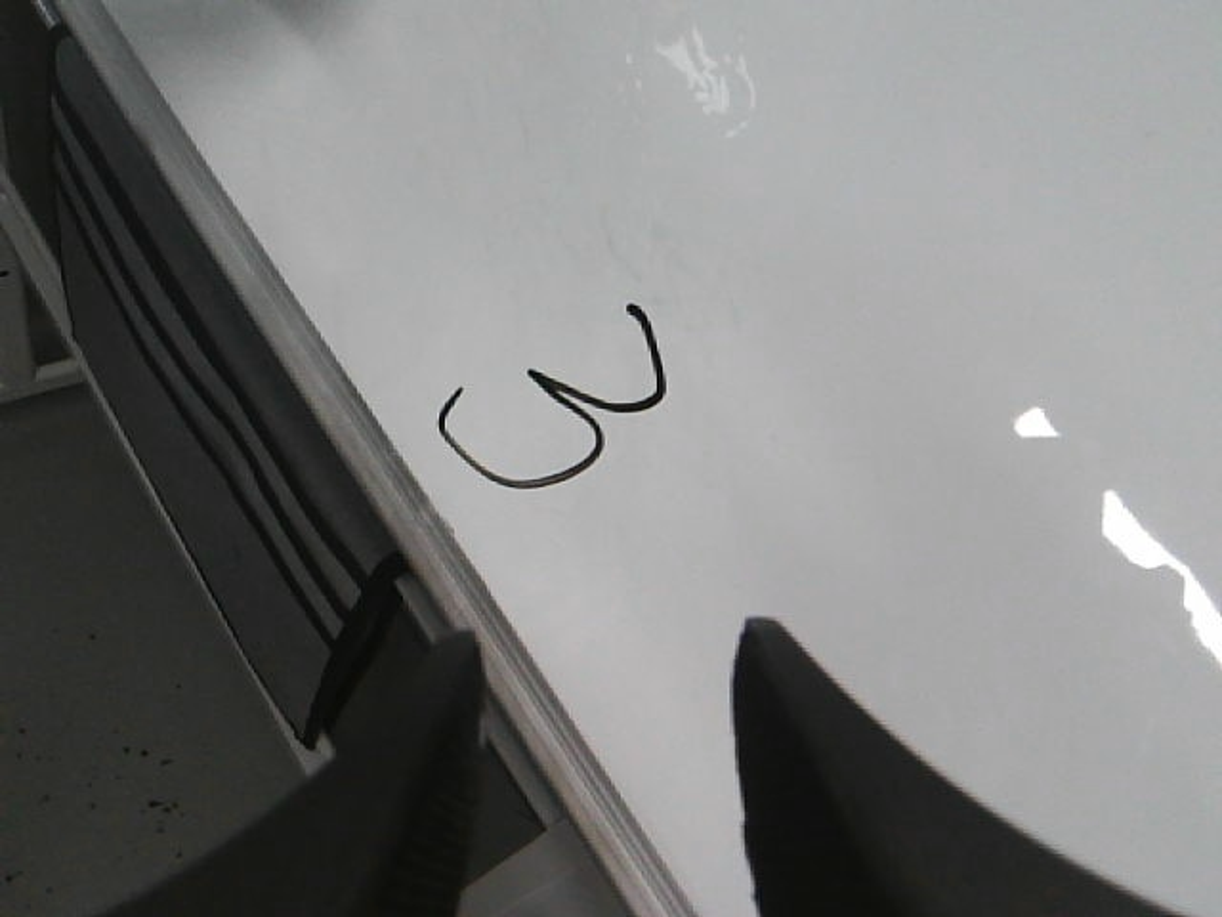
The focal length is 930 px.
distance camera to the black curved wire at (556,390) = 322 millimetres
